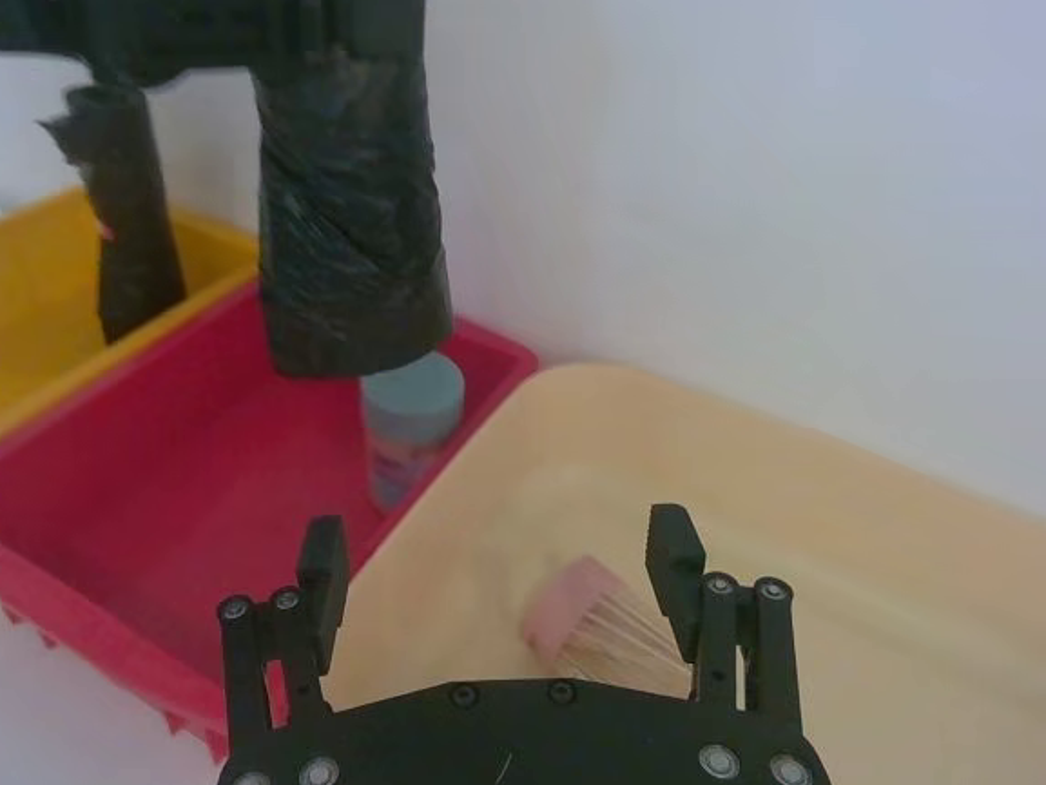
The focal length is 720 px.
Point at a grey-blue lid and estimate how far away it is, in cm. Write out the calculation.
Pixel: (412, 403)
Endpoints: (363, 398), (463, 398)
Apparent size = 463 - 363 = 100 px
Actual size ≈ 4.6 cm
Distance = focal length * actual size / apparent size = 720 * 4.6 / 100 = 33.1 cm
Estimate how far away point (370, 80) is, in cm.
19.1
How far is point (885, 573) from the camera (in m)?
0.351
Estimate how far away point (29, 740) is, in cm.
28.9
